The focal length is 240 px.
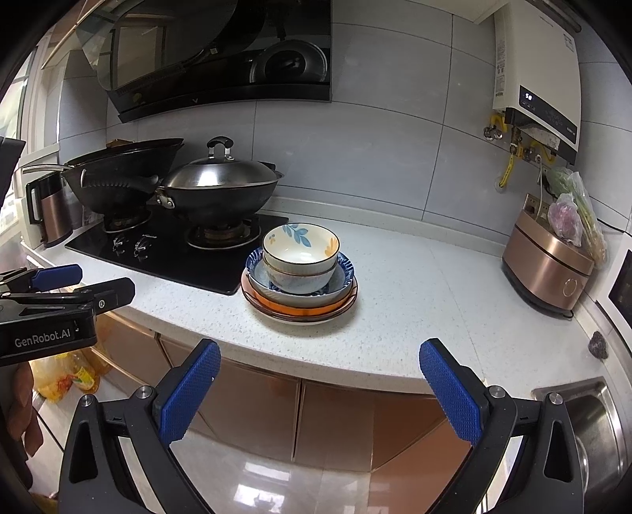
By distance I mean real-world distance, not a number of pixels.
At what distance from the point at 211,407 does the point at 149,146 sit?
2.298 ft

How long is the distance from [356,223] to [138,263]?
24.78 inches

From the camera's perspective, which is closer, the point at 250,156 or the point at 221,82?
the point at 221,82

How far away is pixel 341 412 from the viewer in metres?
0.394

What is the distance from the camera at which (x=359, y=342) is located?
34.8 cm

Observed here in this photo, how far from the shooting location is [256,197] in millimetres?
470

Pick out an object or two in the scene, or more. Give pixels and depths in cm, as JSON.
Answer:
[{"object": "cabinet fronts", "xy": [253, 411], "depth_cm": 46.3}, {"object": "wide bowl", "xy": [300, 283], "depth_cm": 33.0}, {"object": "plates", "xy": [299, 308], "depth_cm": 32.5}]

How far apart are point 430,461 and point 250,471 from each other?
0.707 meters

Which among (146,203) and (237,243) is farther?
(146,203)

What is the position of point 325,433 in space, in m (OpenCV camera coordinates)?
(0.017, 0.376, 0.472)

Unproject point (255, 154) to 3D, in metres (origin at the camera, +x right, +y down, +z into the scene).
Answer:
(-0.201, -0.374, 0.709)

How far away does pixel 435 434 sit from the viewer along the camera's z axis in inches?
14.92

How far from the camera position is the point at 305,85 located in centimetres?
52.5

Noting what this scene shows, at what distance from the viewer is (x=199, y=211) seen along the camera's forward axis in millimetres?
424

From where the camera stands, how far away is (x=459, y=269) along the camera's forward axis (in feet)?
1.935

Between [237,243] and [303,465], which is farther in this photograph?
[303,465]

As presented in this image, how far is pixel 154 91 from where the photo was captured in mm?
544

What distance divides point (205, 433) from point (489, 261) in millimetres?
1210
